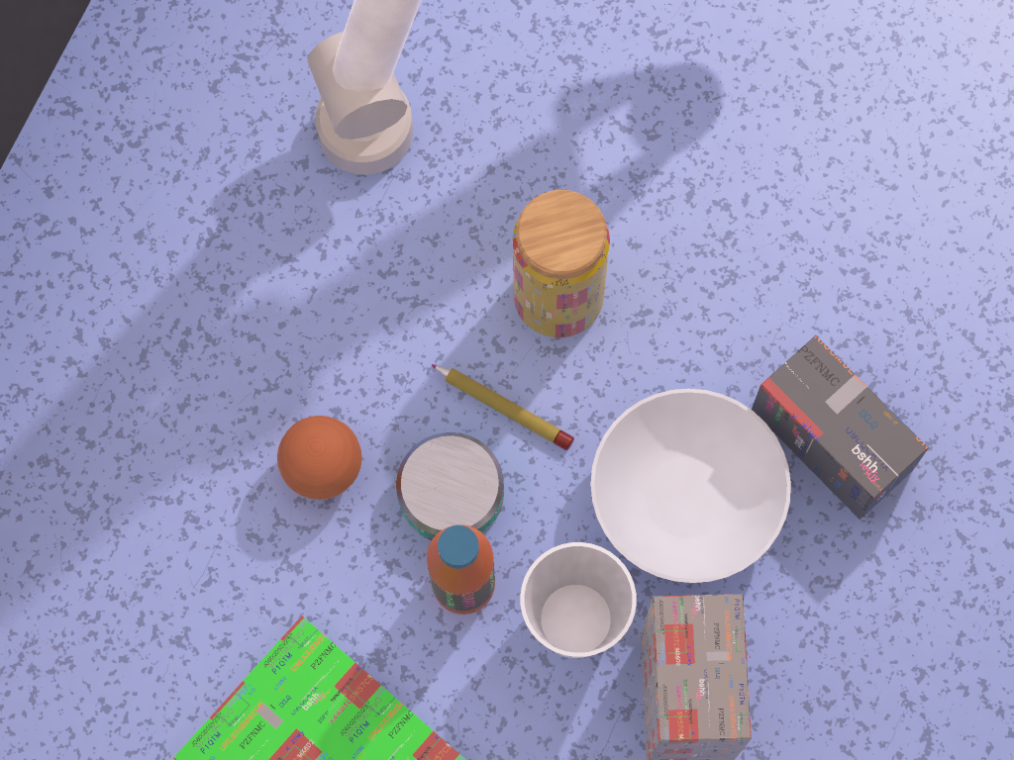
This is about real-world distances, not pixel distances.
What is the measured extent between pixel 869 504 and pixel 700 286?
23.8 cm

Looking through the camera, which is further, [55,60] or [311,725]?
[55,60]

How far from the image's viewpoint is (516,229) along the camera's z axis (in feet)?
5.328

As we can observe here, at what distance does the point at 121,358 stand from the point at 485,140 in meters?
0.355

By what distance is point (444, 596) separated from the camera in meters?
1.623

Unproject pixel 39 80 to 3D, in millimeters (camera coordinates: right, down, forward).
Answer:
(-395, -253, 1792)

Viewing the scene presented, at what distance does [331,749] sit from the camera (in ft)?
5.352

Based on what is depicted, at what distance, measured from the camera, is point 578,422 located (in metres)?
1.720

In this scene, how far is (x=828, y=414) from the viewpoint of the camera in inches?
64.76

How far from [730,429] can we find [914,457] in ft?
0.490

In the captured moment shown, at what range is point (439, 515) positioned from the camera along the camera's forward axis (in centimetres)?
166.3

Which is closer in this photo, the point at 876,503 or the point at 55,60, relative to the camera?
the point at 876,503

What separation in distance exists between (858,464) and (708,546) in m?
0.138

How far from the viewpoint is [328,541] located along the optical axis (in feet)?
5.555

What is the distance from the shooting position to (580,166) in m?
1.784

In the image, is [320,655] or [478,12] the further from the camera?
[478,12]

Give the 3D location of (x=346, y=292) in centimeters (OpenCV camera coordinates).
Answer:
(-13.3, -7.2, 175.4)
